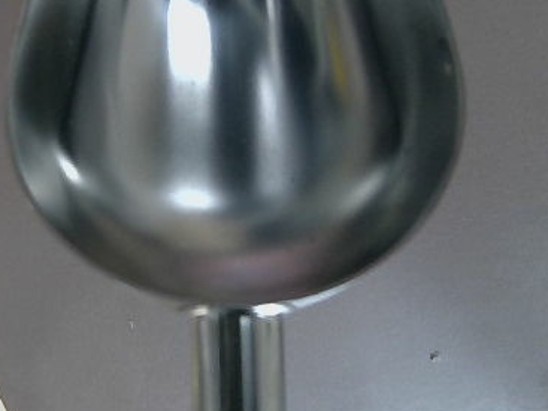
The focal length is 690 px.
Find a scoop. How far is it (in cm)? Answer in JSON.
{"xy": [236, 88], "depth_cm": 11.9}
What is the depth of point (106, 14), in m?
0.12
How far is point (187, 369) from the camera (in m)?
0.43
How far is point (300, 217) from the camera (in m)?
0.12
